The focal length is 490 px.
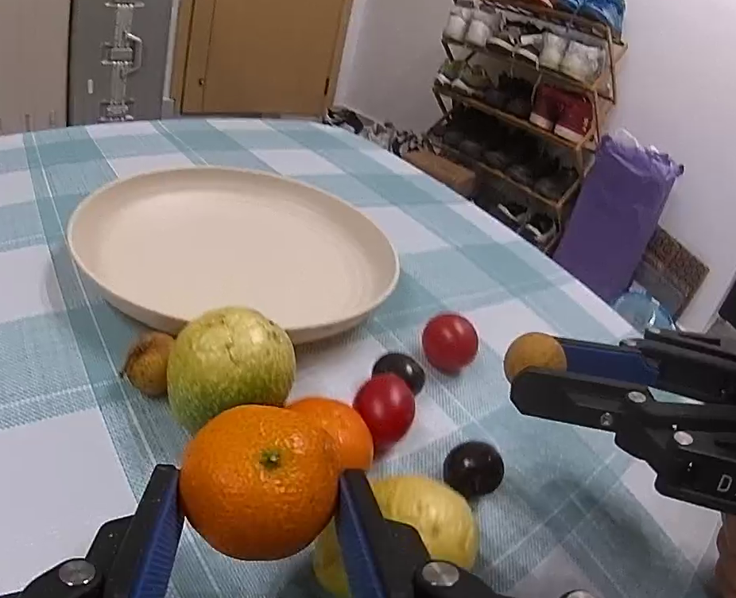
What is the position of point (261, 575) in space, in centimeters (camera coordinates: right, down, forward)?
(-3.5, 10.0, 15.4)

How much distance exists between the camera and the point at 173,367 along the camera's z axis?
0.181 m

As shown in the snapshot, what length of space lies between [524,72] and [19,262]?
6.421 ft

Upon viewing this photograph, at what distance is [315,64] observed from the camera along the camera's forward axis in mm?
2509

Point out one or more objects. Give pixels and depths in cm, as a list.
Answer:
- cream plate [232, 252]: 32.6 cm
- blurred yellow-green citrus [430, 518]: 14.4 cm

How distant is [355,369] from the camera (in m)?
0.268

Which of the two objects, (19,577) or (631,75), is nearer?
(19,577)

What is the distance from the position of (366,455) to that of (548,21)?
1.922m

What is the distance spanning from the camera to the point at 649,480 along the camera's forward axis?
0.265 metres

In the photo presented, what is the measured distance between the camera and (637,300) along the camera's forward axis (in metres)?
1.113

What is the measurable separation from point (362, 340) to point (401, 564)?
0.214 meters

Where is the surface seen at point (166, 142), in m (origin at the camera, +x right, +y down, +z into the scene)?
(-0.218, -0.183, 0.500)

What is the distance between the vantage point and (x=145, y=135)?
1.666 feet

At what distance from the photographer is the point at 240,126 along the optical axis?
610mm

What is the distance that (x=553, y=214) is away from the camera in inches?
69.62

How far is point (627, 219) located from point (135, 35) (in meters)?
1.813

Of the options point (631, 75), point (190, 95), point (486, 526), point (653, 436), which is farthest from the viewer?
point (190, 95)

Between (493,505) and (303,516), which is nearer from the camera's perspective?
(303,516)
